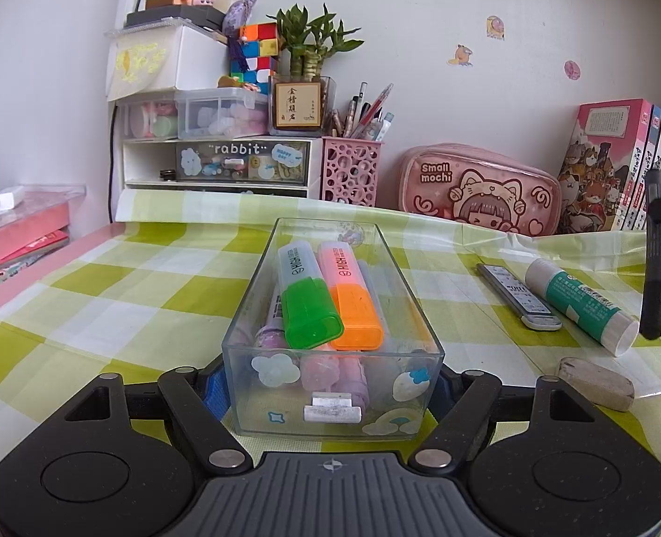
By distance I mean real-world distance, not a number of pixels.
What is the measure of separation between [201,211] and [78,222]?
0.389m

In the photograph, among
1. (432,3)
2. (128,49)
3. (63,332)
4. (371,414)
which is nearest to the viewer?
(371,414)

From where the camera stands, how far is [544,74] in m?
0.397

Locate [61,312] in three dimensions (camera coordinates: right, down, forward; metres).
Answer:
(-0.180, 0.029, 0.182)

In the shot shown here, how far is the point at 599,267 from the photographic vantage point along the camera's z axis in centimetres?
33.0

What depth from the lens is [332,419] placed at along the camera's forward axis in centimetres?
11.2

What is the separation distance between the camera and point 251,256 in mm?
300

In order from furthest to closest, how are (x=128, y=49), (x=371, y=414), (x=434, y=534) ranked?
(x=128, y=49)
(x=371, y=414)
(x=434, y=534)

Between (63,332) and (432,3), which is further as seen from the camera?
(432,3)

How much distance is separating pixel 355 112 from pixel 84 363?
40.8 cm

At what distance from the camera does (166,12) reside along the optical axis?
27.1 centimetres

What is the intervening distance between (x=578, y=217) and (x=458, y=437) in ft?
1.498

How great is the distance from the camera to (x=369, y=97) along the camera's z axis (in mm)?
445

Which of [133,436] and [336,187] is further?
[336,187]

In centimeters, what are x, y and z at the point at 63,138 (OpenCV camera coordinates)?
(-49.2, -24.3, 46.9)

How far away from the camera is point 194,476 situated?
0.054m

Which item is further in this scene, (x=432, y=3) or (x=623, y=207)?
(x=432, y=3)

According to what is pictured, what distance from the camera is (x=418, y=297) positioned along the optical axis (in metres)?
0.249

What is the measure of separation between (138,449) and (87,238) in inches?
13.81

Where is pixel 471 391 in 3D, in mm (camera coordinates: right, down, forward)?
(38, 34, 85)

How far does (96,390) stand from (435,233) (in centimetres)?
34.4

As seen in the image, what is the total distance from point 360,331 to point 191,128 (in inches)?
12.11

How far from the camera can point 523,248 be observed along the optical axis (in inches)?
14.25
